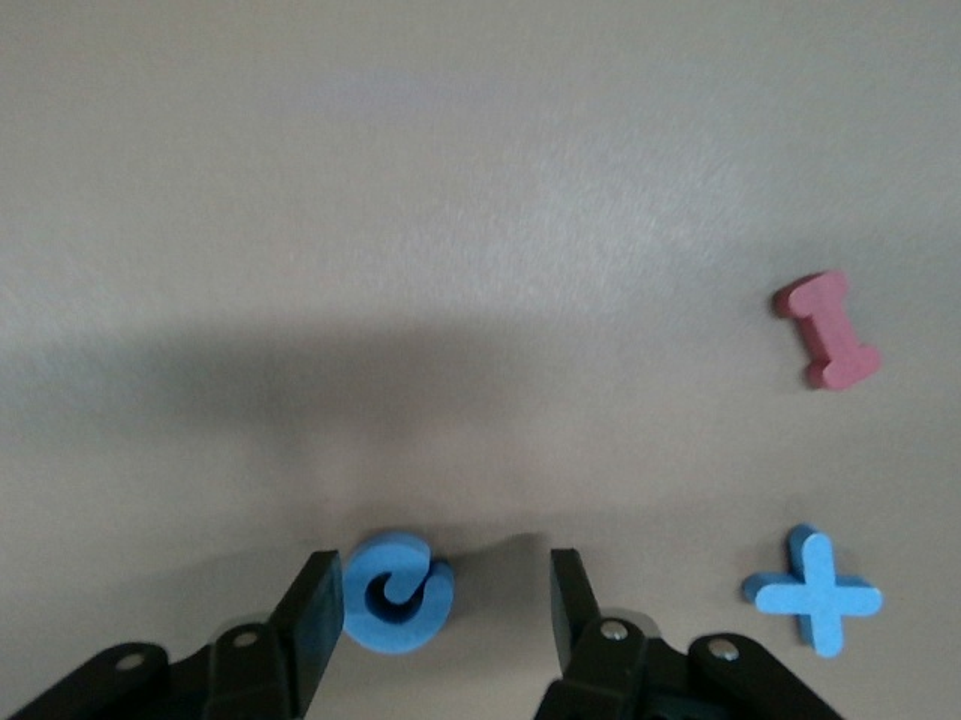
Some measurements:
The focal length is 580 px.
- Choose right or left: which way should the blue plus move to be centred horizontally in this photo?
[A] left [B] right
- A
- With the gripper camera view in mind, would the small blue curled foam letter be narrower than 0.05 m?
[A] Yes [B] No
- A
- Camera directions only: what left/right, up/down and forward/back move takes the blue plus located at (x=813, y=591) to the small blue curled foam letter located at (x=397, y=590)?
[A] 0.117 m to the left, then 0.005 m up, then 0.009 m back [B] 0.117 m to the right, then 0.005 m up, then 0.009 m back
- A
